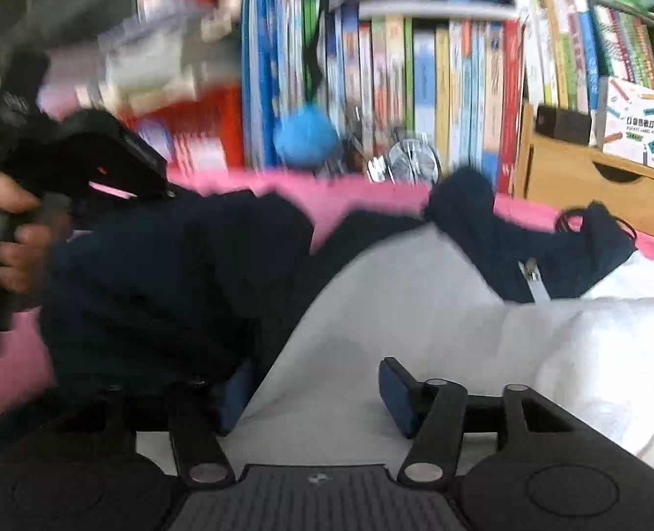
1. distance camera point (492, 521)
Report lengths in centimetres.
4.0cm.
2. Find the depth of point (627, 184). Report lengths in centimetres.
31.0cm.
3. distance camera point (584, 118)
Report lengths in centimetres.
32.9cm.
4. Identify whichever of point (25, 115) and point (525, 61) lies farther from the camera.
Point (525, 61).
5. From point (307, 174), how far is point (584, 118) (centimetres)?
35.8cm.
